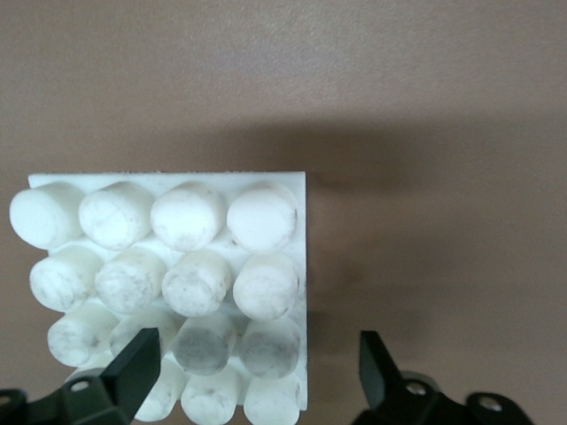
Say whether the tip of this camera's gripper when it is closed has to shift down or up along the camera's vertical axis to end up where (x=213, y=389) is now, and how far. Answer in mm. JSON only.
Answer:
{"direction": "down", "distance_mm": 25}

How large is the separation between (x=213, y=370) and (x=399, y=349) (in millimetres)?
89

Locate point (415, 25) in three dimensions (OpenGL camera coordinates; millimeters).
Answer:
(47, 68, -122)

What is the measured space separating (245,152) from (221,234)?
0.121 feet

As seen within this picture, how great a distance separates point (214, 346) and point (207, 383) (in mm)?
26

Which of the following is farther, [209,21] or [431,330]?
[431,330]

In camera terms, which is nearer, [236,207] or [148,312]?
[236,207]

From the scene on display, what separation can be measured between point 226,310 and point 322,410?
79 mm

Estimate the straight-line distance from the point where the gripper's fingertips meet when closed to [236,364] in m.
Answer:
0.024

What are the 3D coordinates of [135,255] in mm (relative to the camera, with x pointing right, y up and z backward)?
(-66, -18, -151)

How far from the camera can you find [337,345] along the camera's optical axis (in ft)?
0.558

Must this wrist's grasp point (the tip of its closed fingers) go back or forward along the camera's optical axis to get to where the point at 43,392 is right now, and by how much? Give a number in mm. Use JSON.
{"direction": "forward", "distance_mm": 40}

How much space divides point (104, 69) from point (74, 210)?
0.197 feet

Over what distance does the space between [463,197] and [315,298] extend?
0.260 feet

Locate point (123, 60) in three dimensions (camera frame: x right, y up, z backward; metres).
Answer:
(-0.065, 0.062, -0.137)

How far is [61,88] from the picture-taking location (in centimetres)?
14.4

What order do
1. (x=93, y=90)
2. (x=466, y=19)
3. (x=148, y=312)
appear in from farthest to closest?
(x=148, y=312), (x=93, y=90), (x=466, y=19)

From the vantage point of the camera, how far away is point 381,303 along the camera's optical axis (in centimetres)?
15.9

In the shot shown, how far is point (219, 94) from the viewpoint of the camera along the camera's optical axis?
137mm

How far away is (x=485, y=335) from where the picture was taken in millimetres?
157

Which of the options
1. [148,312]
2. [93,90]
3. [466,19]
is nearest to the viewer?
[466,19]

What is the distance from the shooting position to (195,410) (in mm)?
165

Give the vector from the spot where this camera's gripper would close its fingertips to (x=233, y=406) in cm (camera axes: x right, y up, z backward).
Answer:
(-1.5, -3.5, -0.3)

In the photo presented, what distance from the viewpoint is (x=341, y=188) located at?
14.5cm

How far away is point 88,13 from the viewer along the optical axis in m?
0.133

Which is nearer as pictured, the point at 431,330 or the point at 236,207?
the point at 236,207

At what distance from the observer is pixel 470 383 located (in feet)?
0.547
